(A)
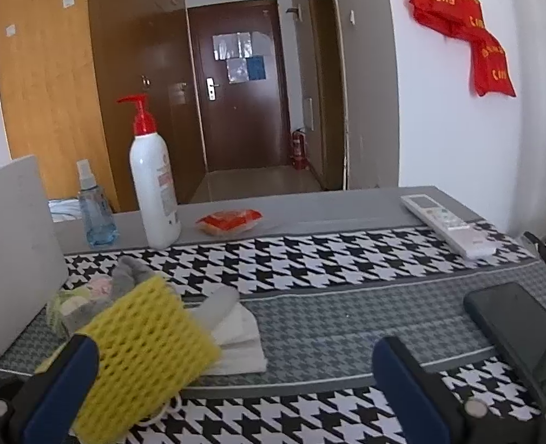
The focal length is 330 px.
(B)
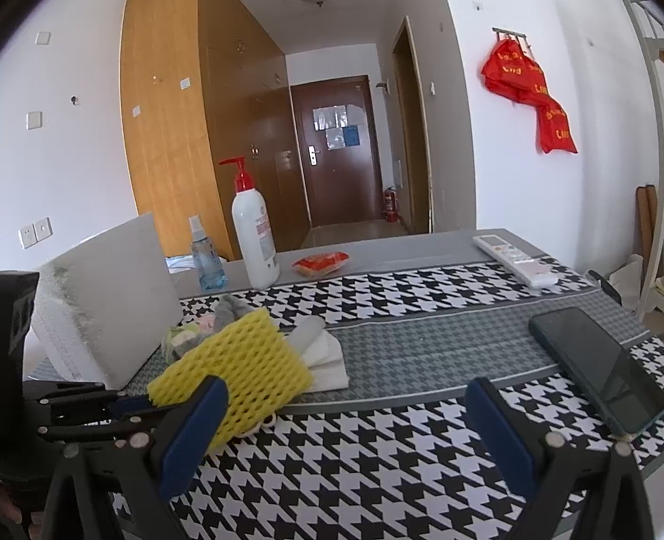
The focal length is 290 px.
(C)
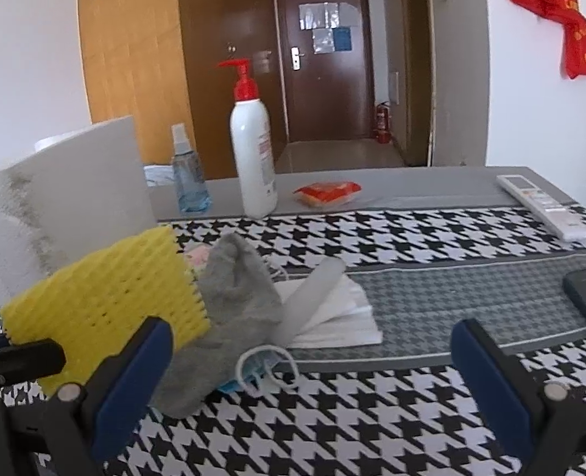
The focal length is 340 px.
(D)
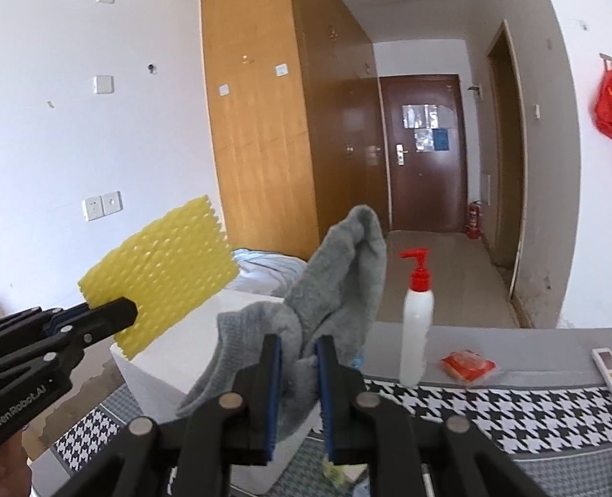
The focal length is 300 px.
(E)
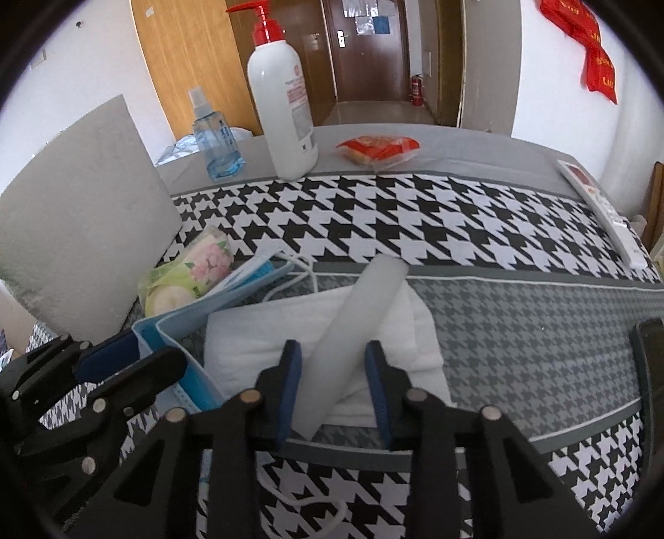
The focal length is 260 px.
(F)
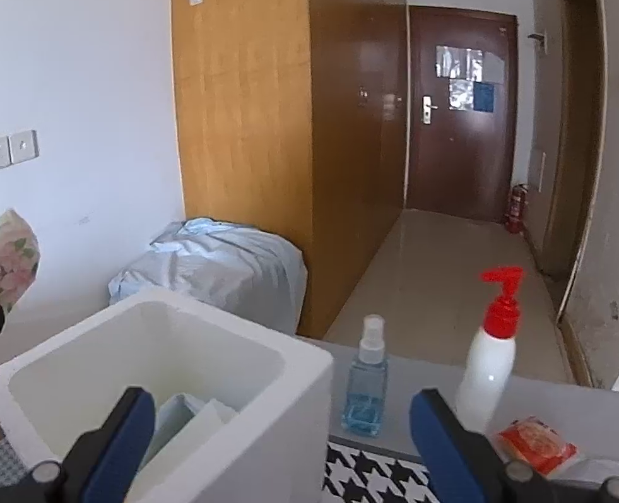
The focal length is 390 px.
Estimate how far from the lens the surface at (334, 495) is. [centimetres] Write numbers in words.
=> Twenty-nine centimetres
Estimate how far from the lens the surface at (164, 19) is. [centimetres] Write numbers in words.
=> One hundred twenty-six centimetres
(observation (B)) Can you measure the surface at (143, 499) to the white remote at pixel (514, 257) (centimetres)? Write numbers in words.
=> Forty-four centimetres
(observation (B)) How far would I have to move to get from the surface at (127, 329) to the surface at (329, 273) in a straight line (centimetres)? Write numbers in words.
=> Twenty-nine centimetres
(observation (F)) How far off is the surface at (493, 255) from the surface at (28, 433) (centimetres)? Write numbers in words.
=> Three hundred one centimetres
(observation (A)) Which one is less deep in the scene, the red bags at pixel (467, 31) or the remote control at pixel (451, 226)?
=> The remote control
